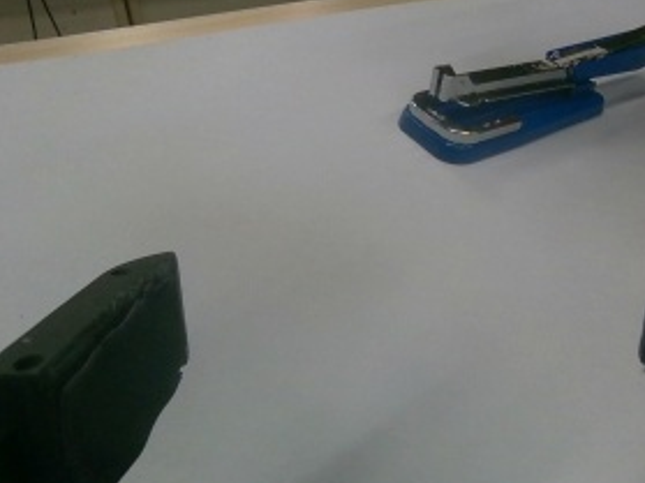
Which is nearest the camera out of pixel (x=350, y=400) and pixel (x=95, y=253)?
pixel (x=350, y=400)
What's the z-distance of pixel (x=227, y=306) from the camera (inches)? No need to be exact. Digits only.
8
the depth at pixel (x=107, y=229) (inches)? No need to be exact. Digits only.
9
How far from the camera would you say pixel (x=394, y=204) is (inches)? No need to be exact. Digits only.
9
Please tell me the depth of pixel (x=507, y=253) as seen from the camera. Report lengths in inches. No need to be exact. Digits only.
9
